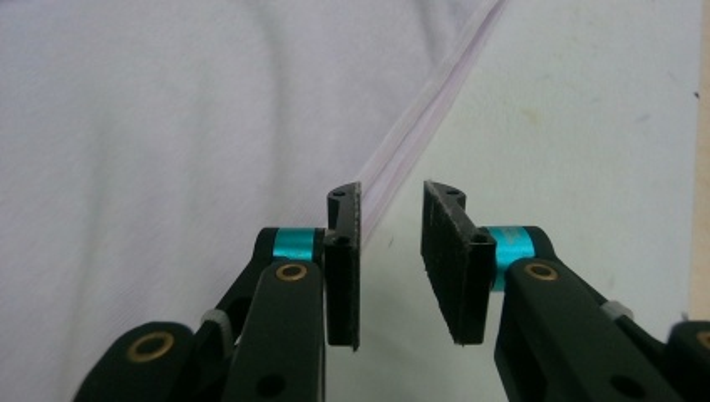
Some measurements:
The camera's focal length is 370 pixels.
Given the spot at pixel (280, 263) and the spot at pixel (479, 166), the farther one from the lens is the spot at pixel (479, 166).
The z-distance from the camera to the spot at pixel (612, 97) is 0.183 m.
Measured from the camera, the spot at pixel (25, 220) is 0.146 m away.
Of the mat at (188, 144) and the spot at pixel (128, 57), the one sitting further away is the spot at pixel (128, 57).
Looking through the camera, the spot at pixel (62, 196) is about 0.153 m away.
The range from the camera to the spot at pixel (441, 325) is 0.123 m.
